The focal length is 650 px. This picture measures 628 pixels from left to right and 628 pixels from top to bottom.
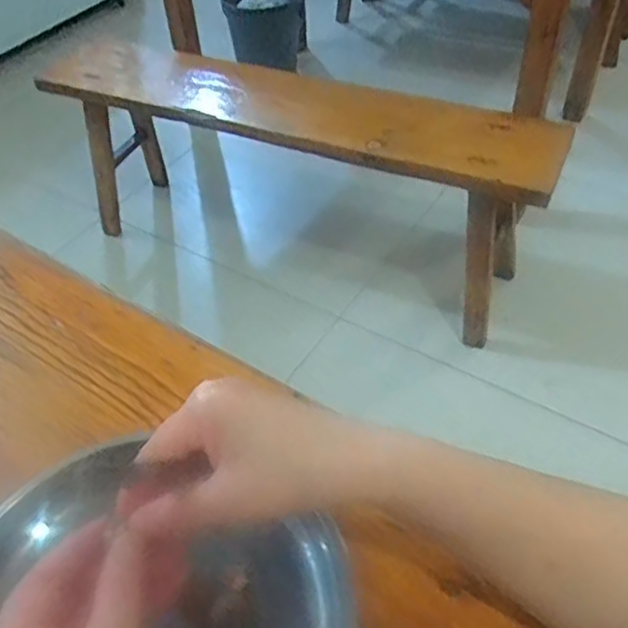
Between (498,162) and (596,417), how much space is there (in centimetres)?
56.3

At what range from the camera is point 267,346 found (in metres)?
1.524

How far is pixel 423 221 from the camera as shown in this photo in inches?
69.10

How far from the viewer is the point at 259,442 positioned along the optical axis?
314 mm

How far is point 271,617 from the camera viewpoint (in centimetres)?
38.0

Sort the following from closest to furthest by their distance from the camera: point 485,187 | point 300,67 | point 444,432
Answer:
1. point 485,187
2. point 444,432
3. point 300,67

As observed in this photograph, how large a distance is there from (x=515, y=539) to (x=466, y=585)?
81 millimetres

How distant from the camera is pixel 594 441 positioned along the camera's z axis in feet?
4.331

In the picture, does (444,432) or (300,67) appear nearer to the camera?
(444,432)

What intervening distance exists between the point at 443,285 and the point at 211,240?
63.0 cm

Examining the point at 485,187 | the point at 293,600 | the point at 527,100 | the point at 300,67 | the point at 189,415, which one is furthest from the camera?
the point at 300,67

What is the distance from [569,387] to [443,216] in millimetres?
584

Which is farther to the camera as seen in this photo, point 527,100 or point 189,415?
point 527,100

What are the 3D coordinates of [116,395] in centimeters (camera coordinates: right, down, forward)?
(-15.5, 6.4, 50.8)

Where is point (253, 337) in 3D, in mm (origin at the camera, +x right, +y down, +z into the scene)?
(-142, 56, 1535)

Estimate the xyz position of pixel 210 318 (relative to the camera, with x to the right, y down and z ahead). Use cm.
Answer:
(-25.1, 1.0, 156.8)

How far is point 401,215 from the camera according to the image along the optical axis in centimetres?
177.1

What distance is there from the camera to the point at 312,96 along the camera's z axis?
1416mm

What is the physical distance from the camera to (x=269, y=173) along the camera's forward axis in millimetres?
1873

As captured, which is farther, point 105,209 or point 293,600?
point 105,209

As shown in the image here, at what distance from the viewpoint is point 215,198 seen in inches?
72.67

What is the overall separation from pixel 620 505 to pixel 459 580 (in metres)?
0.103

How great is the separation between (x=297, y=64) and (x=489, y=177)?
141.9 centimetres
